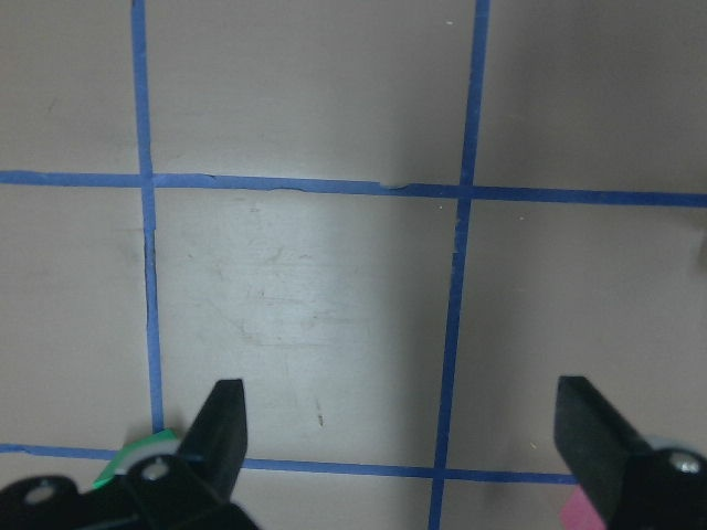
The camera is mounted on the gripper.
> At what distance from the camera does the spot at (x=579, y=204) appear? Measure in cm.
38.3
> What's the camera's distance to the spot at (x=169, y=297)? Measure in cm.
41.1
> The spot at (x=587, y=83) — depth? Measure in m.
0.363
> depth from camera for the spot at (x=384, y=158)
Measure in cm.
38.0
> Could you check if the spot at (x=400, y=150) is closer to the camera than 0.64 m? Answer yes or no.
Yes
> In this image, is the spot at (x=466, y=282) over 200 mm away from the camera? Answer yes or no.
Yes
